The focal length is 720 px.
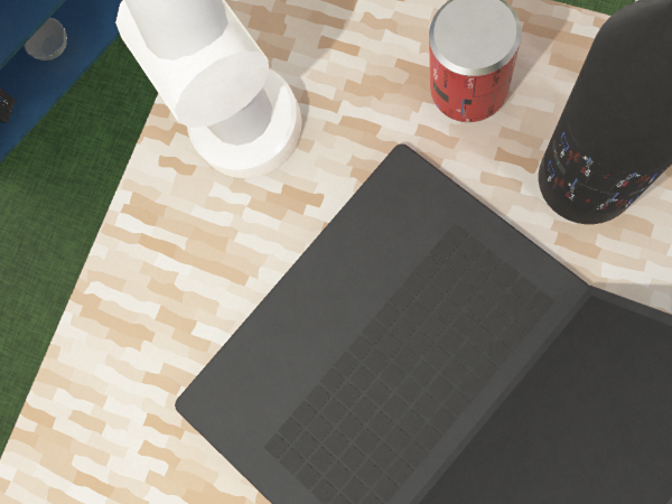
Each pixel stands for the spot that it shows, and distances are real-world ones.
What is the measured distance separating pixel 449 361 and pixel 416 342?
0.110 feet

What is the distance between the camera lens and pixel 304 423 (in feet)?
2.080

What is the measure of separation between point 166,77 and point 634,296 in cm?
43.2

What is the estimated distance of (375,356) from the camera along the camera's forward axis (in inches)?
25.07

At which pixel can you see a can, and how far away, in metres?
(473,55), 0.576 metres

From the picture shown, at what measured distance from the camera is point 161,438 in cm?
66.3

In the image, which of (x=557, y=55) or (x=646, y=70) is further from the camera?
(x=557, y=55)

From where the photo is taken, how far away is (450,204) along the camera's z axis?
2.149 ft

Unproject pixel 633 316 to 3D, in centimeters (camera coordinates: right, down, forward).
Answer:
(23.3, 5.0, 56.1)

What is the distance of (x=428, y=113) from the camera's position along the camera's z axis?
688 millimetres

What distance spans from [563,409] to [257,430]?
264 millimetres

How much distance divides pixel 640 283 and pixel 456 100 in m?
0.228

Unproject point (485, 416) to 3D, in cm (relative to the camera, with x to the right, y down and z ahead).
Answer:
(12.8, 14.0, 61.2)

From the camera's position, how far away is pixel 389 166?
670mm

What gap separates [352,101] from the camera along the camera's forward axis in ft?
2.300

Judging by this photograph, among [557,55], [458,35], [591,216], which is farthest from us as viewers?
[557,55]

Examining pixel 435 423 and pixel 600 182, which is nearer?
pixel 600 182

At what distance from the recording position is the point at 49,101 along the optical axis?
155.4cm

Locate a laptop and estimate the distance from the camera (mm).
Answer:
[448,374], 625 mm
